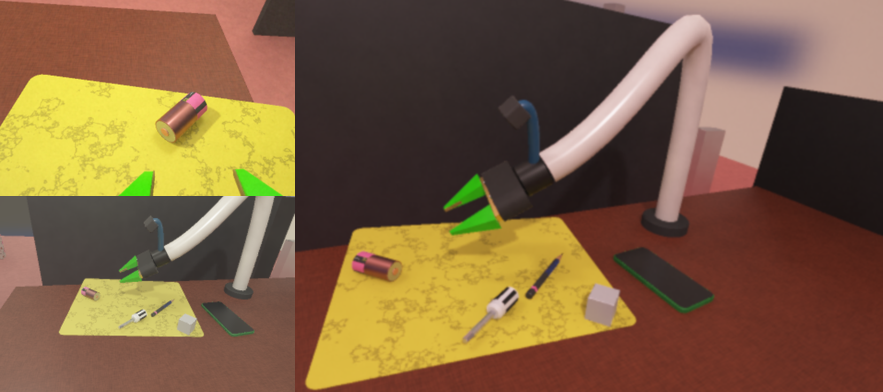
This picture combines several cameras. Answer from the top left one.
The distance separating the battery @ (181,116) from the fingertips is 0.084 m.
